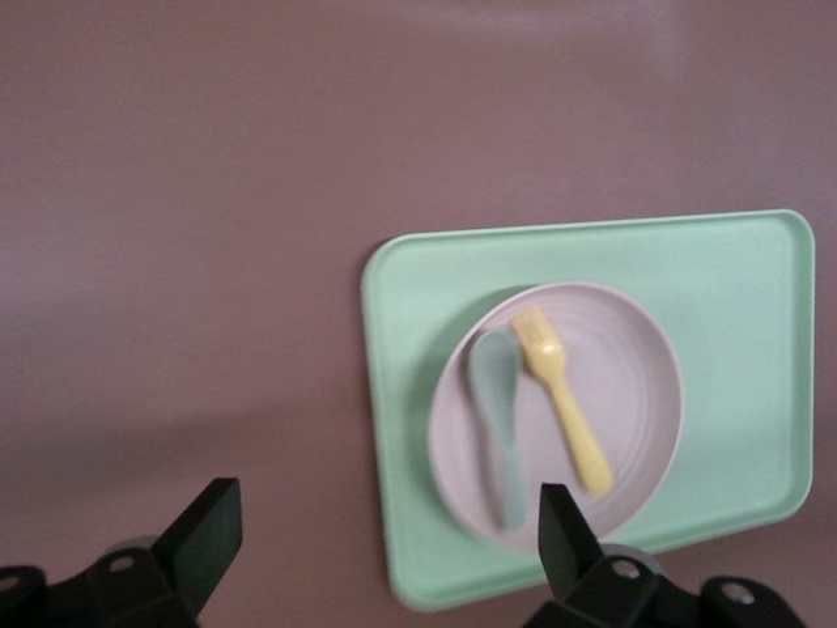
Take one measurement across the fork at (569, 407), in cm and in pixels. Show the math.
Actual span: about 14.9 cm
Opposite edges: (524, 310), (608, 490)
Span in the image = sqrt((608 - 524)^2 + (490 - 310)^2) = 199 px
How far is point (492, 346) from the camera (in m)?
0.341
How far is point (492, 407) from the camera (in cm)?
34.3
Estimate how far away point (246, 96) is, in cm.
30.5
